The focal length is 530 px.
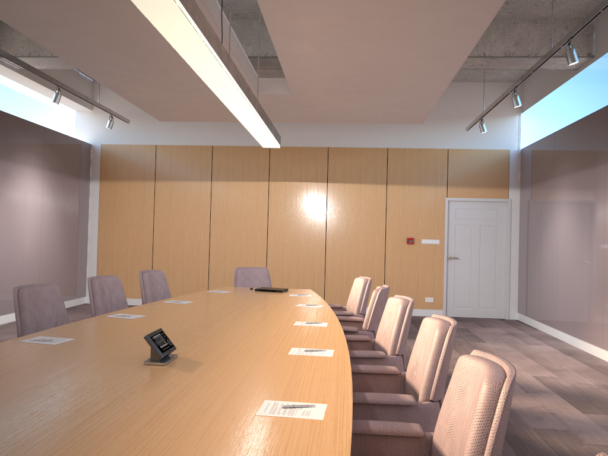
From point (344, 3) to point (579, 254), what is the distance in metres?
4.97

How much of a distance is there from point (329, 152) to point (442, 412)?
798 cm

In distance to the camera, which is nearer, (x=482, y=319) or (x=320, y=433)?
(x=320, y=433)

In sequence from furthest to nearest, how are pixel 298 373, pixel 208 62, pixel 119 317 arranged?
pixel 119 317
pixel 208 62
pixel 298 373

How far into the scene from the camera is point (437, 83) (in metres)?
5.79

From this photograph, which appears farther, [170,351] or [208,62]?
[208,62]

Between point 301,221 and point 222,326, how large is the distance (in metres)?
6.28

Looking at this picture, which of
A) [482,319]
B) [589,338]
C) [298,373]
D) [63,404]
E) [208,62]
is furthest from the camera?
[482,319]

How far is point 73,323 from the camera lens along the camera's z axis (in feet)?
11.5

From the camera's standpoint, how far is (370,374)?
120 inches

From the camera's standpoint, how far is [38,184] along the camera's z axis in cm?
839

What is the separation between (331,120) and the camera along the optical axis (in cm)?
773

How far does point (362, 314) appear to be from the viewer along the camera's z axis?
5379 mm

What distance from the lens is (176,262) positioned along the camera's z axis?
989 centimetres

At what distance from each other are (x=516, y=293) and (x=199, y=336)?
25.1 feet

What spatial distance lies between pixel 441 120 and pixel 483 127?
2050 mm

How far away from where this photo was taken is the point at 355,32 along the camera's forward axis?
14.5ft

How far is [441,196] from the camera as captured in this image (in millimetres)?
9531

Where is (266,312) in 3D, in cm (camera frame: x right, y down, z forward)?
(-30, 68, 422)

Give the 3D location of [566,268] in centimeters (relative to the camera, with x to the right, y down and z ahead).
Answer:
(368, 56, 738)

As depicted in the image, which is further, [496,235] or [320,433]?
[496,235]

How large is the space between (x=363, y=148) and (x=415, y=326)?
336 cm

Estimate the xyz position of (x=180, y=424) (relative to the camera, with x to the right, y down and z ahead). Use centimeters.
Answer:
(-40, 63, 168)
